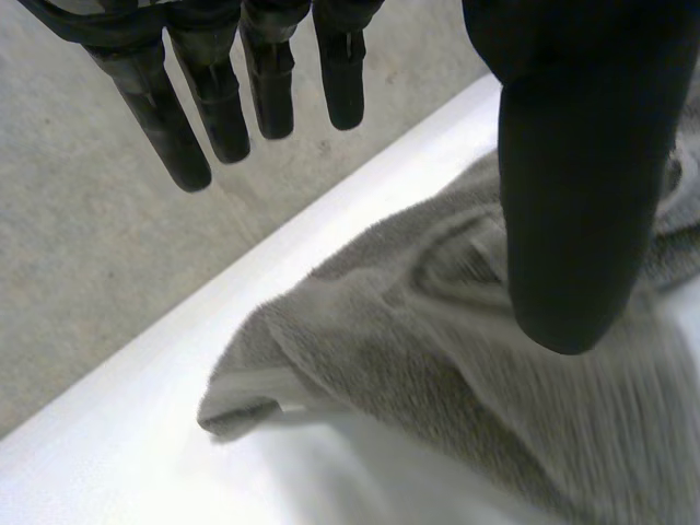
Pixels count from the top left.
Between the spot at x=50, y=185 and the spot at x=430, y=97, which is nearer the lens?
the spot at x=50, y=185
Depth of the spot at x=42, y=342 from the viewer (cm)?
61.8 cm
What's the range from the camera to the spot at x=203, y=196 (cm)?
70.4 cm
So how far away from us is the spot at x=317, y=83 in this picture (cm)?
77.4 cm
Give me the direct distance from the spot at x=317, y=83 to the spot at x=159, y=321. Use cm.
49.4 cm
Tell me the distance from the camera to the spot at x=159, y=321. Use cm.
68.5 cm
